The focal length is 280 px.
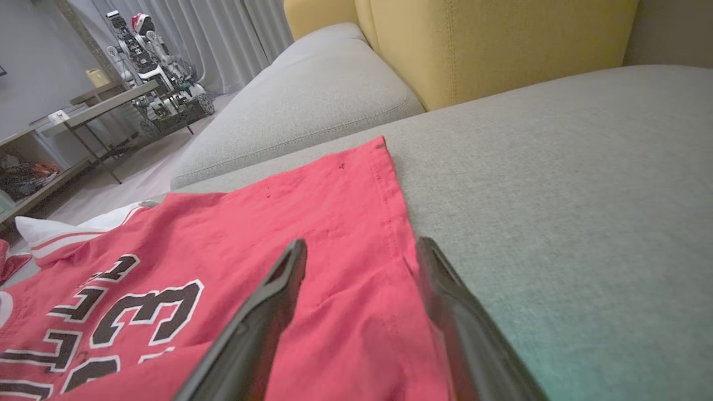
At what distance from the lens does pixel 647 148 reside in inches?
6.80

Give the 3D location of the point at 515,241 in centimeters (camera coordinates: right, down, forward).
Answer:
(8.4, 2.2, 14.6)

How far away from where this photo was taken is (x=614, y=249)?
12.7 centimetres

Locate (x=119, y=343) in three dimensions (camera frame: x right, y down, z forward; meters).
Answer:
(-0.141, 0.086, 0.160)

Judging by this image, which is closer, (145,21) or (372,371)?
(372,371)

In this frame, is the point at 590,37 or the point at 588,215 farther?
the point at 590,37

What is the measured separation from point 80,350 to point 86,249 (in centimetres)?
11.9

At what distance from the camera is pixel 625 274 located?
0.116 metres

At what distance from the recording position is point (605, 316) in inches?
4.20

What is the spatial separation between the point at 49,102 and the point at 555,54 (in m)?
3.320

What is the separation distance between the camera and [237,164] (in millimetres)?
512

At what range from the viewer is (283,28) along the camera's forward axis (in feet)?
9.700

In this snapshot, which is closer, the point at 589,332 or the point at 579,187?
the point at 589,332

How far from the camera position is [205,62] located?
3.133 meters

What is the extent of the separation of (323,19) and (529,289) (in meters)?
2.542

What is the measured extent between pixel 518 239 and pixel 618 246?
4.3 cm

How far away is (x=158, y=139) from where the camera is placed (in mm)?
2316

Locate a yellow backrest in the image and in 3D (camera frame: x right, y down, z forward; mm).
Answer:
[490, 44], at (181, -208, 367)
